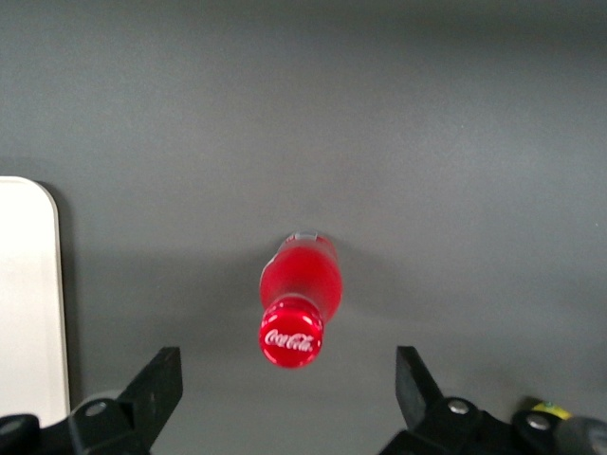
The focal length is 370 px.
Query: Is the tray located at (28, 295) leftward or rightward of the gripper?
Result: Left.
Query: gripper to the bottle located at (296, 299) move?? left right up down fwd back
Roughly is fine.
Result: Right by 0.00 m, then up by 0.02 m, then forward by 0.01 m.
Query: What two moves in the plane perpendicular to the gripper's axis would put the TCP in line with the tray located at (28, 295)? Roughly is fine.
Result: Left by 0.24 m, then down by 0.03 m.
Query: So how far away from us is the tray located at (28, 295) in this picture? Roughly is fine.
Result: Around 0.32 m.
